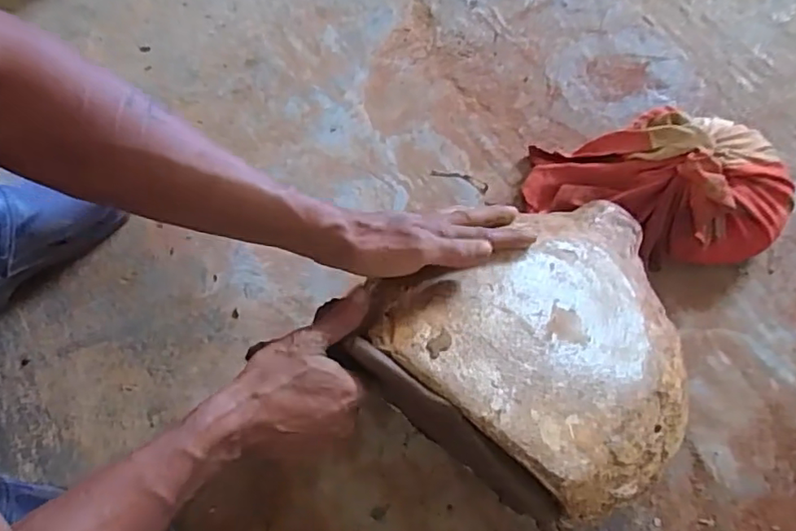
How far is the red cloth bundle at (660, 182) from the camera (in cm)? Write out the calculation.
Edge pixels: (521, 191), (794, 184)
Physical size ~ 28.1 cm
Size in pixels = sqrt((794 - 521)**2 + (191 - 184)**2) = 273 px
Focal length ~ 560 px
Depth = focal length * physical size / size in pixels = 560 * 28.1 / 273 = 57.6 cm
